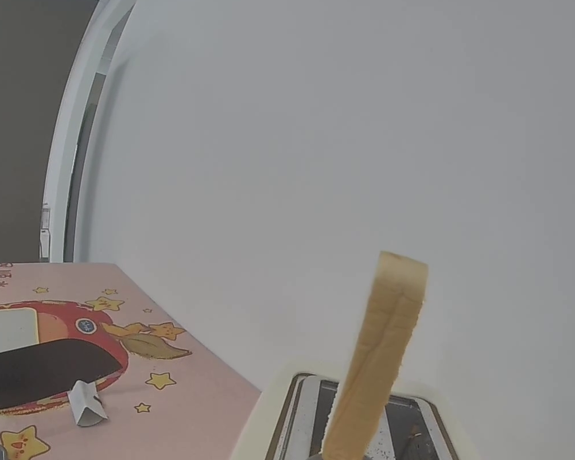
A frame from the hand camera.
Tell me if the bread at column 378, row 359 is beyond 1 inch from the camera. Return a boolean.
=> True
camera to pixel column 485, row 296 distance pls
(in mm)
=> Approximately 216 millimeters.
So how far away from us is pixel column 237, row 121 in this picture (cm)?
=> It's 50.9 centimeters away.
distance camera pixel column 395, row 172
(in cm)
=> The depth is 29.9 centimeters.
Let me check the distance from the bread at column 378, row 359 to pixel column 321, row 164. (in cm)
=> The distance is about 32.8 centimeters.
